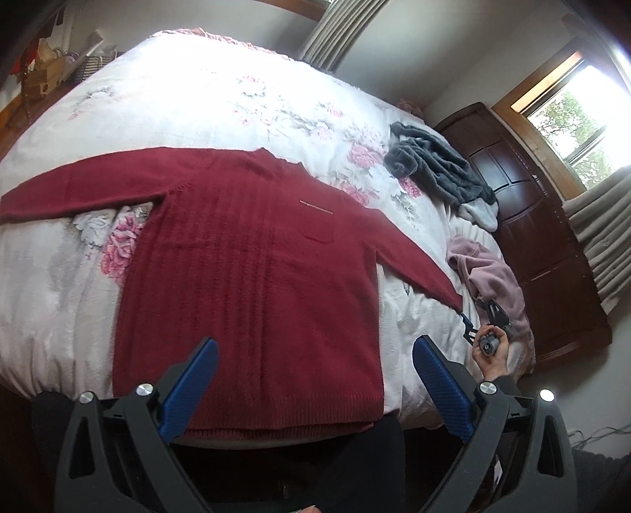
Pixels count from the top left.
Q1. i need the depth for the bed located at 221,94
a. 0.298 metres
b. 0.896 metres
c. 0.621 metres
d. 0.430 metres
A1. c

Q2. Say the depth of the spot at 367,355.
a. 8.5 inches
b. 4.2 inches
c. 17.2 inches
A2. c

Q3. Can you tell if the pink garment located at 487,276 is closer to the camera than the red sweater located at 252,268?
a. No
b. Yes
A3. a

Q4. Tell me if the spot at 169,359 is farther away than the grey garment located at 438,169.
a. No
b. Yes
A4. a

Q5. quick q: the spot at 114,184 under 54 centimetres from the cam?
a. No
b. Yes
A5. b

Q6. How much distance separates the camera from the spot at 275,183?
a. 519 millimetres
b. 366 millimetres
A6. a

